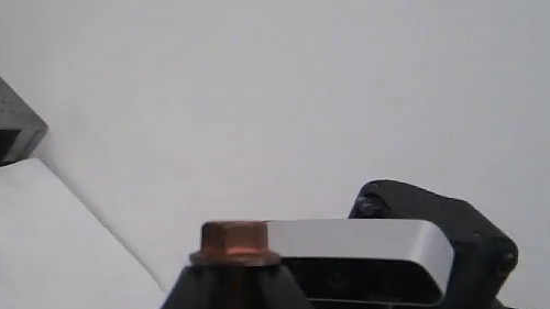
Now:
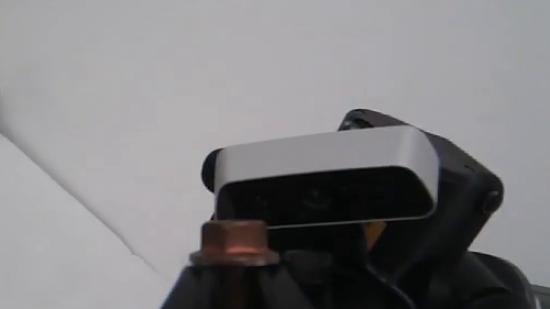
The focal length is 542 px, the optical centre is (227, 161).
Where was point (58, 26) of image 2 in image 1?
[110, 71]
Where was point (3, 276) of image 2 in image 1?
[42, 306]
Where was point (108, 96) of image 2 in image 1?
[151, 138]
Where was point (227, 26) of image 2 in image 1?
[270, 79]
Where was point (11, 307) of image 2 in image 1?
out of view
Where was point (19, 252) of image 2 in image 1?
[57, 284]
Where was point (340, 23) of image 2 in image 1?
[380, 82]
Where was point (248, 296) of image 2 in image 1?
on the gripper
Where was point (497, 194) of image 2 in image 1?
moved
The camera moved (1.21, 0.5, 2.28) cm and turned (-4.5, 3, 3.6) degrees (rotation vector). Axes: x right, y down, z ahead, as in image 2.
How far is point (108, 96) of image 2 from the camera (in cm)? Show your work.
Same point in image 1: (151, 138)
Lens distortion: small
Corrected for the turn = (151, 138) rotated by (4.5, -3, -3.6) degrees = (119, 101)
Shift in x = 119 - 108 = 11 px
Pixels from centre = 119 - 227 = -108 px
Depth = (focal length * move right - pixels from centre * move ahead) / shift = (542 * 1.21 - (-108) * 2.28) / 11 = (655.82 - (-246.24)) / 11 = 902.06 / 11 = 82.0 cm
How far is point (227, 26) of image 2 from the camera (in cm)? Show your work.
Same point in image 1: (270, 79)
Lens distortion: small
Corrected for the turn = (270, 79) rotated by (4.5, -3, -3.6) degrees = (235, 33)
Shift in x = 235 - 227 = 8 px, too small to triangulate
Depth by eye ~ 75.8 cm
